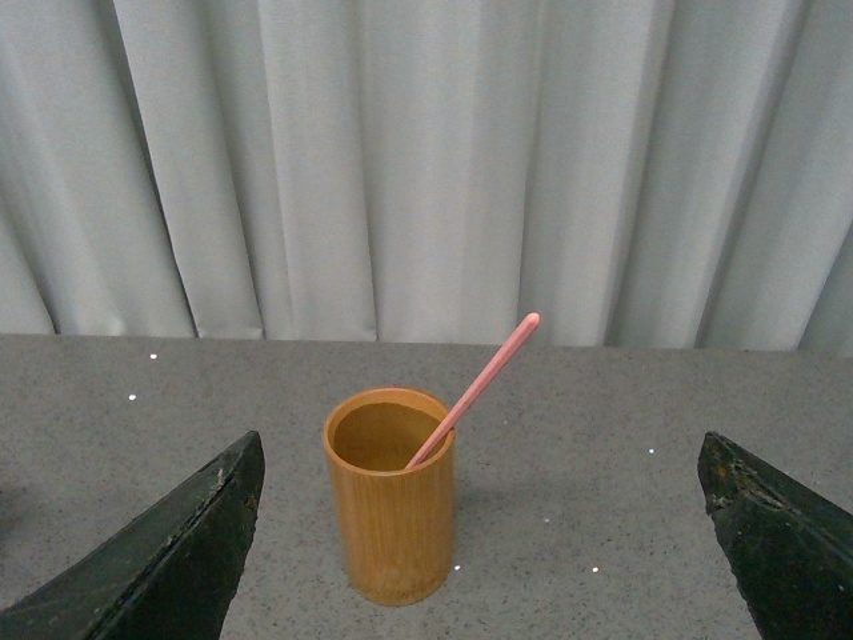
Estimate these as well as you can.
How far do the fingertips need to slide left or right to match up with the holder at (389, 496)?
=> 2.9 centimeters to the left.
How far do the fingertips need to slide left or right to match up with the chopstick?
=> 2.1 centimeters to the right.
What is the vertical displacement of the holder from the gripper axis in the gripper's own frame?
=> 16.4 centimeters down.
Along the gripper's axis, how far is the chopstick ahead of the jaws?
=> Approx. 16.7 centimeters.
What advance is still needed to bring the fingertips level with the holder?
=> Approx. 13.6 centimeters.
